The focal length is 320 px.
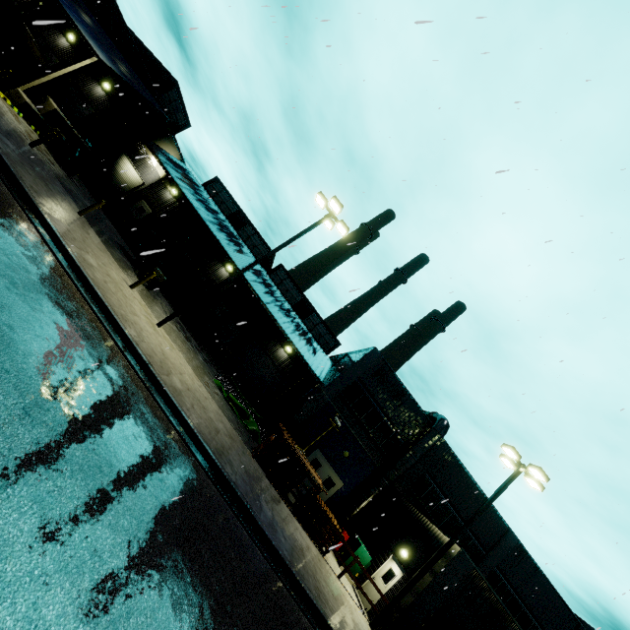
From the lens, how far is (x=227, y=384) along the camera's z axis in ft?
71.1

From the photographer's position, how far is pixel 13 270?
6344 mm

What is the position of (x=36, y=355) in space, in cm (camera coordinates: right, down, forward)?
(-462, 68, 523)

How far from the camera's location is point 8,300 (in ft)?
18.1

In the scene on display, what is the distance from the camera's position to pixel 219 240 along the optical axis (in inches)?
953

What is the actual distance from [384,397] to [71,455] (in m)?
20.6

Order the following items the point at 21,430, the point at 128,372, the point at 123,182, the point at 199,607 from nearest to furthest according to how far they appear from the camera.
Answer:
the point at 21,430
the point at 199,607
the point at 128,372
the point at 123,182

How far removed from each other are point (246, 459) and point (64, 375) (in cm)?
861

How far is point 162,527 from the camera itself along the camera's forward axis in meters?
5.30

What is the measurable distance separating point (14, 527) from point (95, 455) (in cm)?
188

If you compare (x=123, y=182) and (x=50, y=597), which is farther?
(x=123, y=182)

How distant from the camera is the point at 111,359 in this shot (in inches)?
308

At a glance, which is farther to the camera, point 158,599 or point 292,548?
point 292,548

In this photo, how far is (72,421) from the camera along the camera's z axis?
16.3ft

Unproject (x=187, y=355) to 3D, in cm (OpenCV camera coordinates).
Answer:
(-662, 212, 1636)

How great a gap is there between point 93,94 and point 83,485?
3161 centimetres

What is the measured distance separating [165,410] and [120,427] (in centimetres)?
259

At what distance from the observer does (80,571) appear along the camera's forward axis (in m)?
3.46

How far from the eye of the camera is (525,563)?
73.3 ft

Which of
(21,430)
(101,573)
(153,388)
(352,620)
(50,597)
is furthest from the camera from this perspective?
(352,620)

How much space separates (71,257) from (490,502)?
19246 millimetres

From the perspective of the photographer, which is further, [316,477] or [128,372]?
[316,477]

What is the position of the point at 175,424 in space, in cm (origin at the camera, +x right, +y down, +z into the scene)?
(-383, 302, 866)
